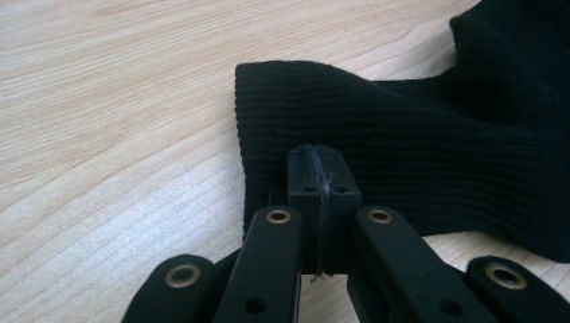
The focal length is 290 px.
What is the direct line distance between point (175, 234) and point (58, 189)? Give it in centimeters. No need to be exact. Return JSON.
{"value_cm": 5}
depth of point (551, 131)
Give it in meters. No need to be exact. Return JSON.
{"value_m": 0.10}
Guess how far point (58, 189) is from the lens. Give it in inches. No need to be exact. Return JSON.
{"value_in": 5}
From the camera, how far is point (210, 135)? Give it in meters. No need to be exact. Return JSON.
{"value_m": 0.13}
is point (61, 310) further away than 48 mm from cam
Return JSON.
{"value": true}
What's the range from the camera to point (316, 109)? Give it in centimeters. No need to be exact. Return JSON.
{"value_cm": 10}
